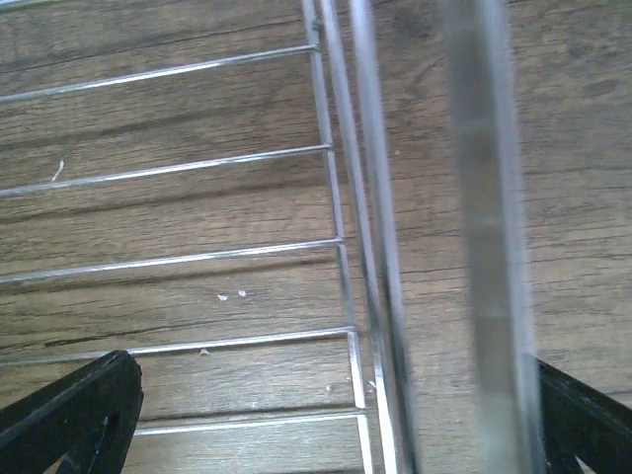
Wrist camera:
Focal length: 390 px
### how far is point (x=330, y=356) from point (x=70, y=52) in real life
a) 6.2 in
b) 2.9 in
a

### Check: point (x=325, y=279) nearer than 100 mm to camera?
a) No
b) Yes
a

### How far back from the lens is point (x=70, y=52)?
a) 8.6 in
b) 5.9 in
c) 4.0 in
b

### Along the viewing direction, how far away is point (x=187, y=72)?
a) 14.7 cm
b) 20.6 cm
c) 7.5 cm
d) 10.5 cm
a

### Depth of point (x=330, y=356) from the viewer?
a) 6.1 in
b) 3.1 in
a

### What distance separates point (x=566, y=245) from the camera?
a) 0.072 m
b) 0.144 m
b

